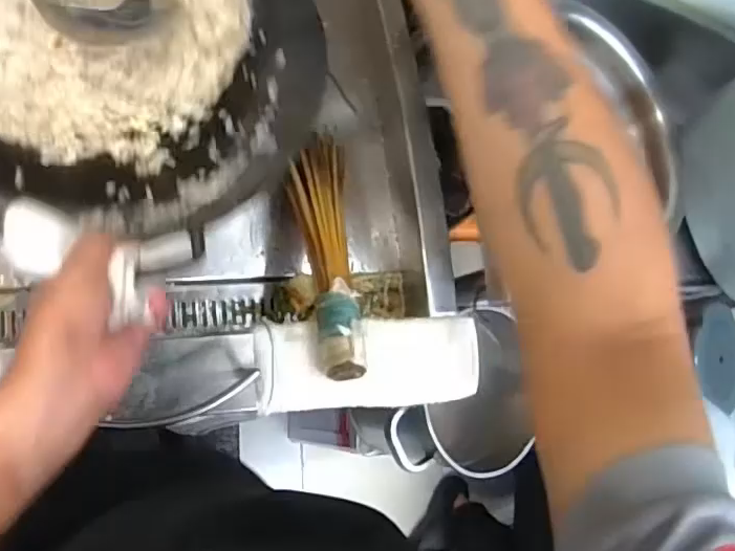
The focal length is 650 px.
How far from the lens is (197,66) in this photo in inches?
23.44

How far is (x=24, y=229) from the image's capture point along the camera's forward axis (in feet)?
1.215

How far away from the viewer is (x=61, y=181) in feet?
1.655

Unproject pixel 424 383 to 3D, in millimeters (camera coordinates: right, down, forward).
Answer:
(68, 119, 729)

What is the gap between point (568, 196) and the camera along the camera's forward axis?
29.4cm

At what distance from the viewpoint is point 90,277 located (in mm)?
351

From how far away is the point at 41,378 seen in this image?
32.0 centimetres

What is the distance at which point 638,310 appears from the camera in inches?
11.52

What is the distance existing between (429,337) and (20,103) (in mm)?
522

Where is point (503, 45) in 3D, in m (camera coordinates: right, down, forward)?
(0.071, -0.104, 0.287)

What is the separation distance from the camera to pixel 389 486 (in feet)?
5.081

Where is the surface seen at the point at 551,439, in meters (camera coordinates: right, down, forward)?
(0.097, 0.077, 0.308)

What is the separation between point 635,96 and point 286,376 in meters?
0.599

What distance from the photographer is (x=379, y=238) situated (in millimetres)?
873
